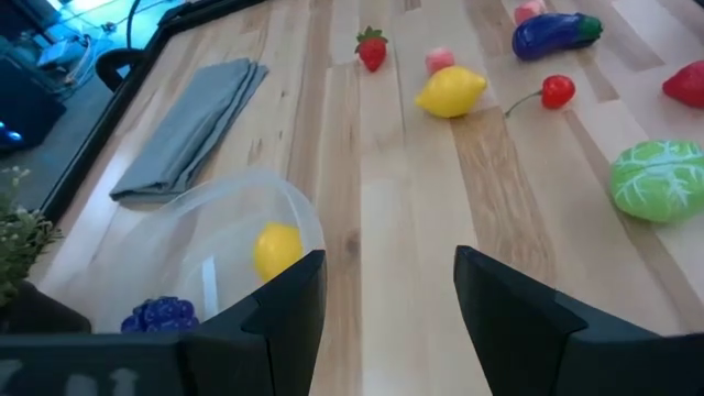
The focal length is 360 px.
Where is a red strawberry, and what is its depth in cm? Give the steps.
Pixel: (372, 42)
Edges: (362, 33), (382, 61)
Apparent span = √((382 - 362)² + (61 - 33)²) = 34 px
Real span ≈ 3.9 cm
Depth = focal length · real span / apparent span = 360 · 3.9 / 34 = 41.3 cm
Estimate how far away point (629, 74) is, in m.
0.30
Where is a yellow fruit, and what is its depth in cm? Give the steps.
Pixel: (448, 97)
Edges: (436, 114), (466, 70)
Apparent span = √((466 - 436)² + (114 - 70)²) = 53 px
Real span ≈ 4.5 cm
Depth = focal length · real span / apparent span = 360 · 4.5 / 53 = 30.6 cm
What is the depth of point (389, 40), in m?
0.45
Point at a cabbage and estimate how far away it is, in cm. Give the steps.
Pixel: (658, 168)
Edges: (657, 141), (657, 221)
Apparent span = 221 - 141 = 80 px
Real span ≈ 4.9 cm
Depth = focal length · real span / apparent span = 360 · 4.9 / 80 = 22.1 cm
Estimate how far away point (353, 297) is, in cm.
26.3
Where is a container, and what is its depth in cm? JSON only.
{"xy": [184, 259], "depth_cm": 34.0}
